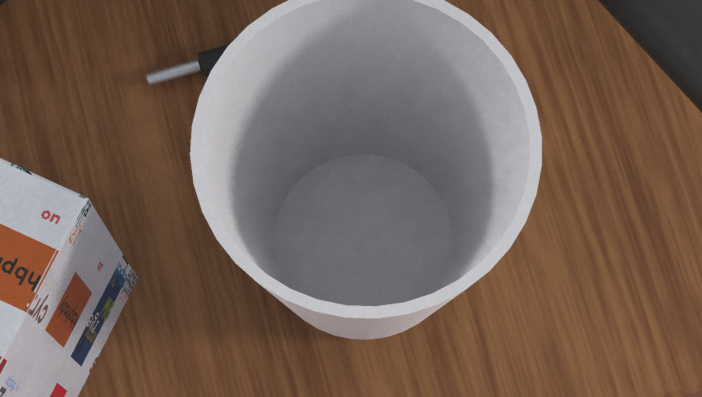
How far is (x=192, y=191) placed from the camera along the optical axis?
48.1 cm

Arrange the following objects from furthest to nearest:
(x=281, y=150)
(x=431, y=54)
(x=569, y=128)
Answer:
(x=569, y=128)
(x=281, y=150)
(x=431, y=54)

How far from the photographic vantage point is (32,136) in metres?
0.486

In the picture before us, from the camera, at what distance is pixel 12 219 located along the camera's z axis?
0.381 m

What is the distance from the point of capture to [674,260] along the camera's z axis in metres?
0.475

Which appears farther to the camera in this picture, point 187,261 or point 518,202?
point 187,261

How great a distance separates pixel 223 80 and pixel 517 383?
0.466ft

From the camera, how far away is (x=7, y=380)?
0.384 m

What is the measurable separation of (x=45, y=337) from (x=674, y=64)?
185mm

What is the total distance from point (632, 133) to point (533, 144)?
0.377ft

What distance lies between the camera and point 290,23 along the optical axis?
395 millimetres

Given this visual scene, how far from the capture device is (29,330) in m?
0.384

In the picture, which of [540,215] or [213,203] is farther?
[540,215]

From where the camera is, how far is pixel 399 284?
469mm

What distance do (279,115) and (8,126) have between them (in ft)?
0.339

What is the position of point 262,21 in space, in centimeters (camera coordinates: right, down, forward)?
(-2.2, -4.5, 38.9)

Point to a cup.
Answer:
[366,158]

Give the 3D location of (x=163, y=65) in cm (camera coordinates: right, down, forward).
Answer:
(-6.0, -4.2, 49.3)
